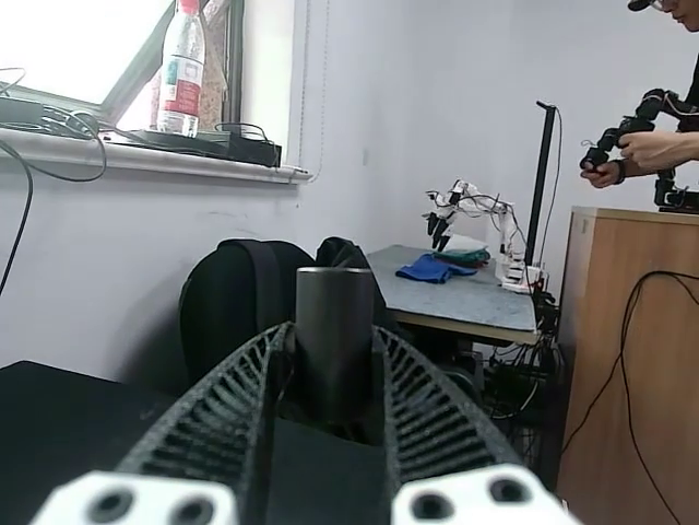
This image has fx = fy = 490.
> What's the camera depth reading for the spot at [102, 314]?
75.8 centimetres
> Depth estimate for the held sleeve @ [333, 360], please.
12.1 centimetres
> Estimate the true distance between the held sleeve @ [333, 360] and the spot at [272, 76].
115.8 centimetres
